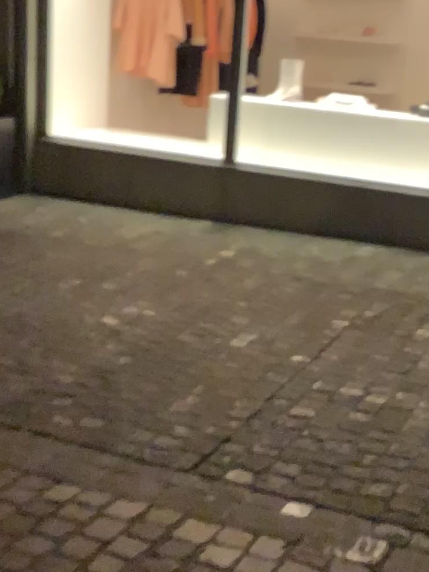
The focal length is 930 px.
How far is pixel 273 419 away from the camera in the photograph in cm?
343

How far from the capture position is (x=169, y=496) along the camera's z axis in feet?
9.31

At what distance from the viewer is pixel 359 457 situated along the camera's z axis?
3140 mm

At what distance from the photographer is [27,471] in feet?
9.69

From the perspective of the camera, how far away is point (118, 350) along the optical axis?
13.2 ft

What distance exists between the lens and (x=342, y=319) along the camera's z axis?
14.8ft

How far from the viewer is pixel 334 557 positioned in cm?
253

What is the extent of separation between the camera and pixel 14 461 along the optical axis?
3011 millimetres

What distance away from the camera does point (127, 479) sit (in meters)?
2.93
